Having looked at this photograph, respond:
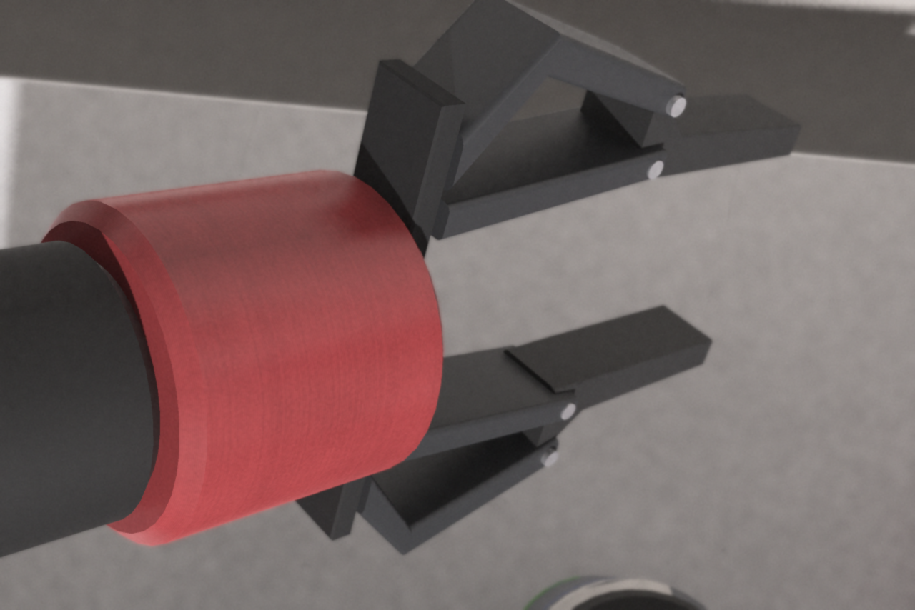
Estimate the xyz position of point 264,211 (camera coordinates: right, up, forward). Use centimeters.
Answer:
(-3.4, 1.6, 22.4)

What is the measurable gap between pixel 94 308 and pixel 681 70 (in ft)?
2.034

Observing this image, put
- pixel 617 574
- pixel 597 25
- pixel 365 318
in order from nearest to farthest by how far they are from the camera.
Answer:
pixel 365 318 < pixel 617 574 < pixel 597 25

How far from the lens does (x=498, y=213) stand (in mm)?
251

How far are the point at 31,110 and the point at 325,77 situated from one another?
0.884ft

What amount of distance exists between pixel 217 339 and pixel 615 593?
9.92 inches

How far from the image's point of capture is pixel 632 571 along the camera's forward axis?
565 mm

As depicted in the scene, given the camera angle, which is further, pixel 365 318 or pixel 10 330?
pixel 365 318

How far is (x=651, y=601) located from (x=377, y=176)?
227 mm

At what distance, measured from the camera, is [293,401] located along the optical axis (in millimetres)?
214

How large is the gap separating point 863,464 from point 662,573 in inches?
4.09

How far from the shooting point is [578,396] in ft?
1.043

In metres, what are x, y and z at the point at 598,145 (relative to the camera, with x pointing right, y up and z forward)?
(0.030, 0.034, 0.275)

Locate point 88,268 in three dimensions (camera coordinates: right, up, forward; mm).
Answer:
(-60, 6, 206)

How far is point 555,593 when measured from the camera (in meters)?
0.497

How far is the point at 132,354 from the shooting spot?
0.658 feet

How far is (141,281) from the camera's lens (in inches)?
8.02

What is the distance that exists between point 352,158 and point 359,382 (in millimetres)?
390

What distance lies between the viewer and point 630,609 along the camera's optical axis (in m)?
0.419

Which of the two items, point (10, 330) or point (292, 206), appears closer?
point (10, 330)

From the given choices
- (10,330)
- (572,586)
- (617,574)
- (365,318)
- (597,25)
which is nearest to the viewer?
(10,330)

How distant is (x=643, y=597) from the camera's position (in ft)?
1.377

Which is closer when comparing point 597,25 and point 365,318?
point 365,318
